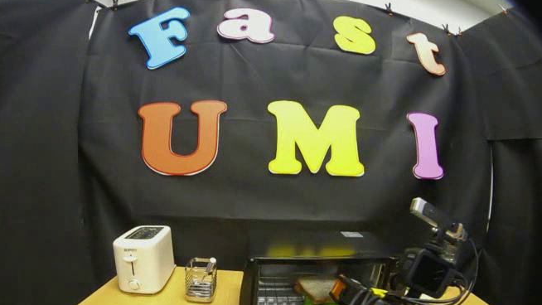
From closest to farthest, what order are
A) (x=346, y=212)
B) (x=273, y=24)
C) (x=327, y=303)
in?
(x=327, y=303)
(x=346, y=212)
(x=273, y=24)

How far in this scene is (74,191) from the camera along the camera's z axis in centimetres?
69.9

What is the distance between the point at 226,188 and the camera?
2.713ft

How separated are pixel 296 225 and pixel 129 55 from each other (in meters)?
0.95

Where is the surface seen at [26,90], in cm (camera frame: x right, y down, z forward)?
(-71.1, -29.0, 54.5)

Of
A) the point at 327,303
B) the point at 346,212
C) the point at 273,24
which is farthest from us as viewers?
the point at 273,24

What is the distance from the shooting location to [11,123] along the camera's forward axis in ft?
1.61

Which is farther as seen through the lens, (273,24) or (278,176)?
(273,24)

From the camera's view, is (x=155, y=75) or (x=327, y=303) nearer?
(x=327, y=303)

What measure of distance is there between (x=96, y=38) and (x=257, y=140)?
832 mm

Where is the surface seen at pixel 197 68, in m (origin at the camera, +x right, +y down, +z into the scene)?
(-0.244, -0.359, 0.902)

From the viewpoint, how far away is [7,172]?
47.0 cm

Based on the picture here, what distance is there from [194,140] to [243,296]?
1.979 ft

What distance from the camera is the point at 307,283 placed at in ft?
1.59

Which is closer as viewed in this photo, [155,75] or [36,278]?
[36,278]

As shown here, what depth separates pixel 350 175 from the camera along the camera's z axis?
0.89 metres

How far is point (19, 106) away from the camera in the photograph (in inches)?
20.44

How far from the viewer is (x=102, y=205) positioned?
778 millimetres

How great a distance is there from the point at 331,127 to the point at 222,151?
38.7 centimetres

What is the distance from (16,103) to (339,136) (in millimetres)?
1051

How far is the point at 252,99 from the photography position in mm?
904

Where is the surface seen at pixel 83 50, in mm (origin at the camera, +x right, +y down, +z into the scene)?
(-665, -512, 771)

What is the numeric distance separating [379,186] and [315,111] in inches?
14.32
